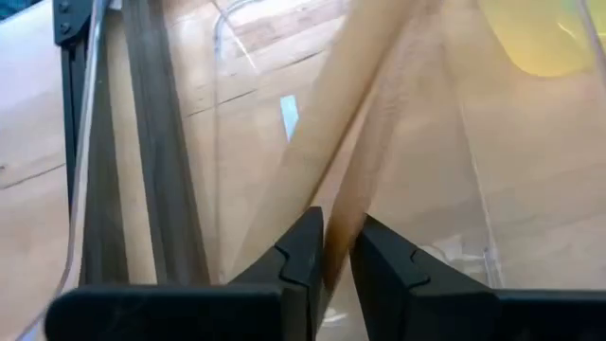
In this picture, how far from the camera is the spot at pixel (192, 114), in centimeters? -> 21.6 cm.
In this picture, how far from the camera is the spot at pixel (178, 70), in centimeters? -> 22.8 cm.
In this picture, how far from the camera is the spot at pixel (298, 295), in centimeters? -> 5.3 cm.
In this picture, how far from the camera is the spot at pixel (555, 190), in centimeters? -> 15.3 cm.
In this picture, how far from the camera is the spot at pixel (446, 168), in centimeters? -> 16.8 cm.
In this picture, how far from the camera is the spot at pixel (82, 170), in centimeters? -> 20.8 cm.
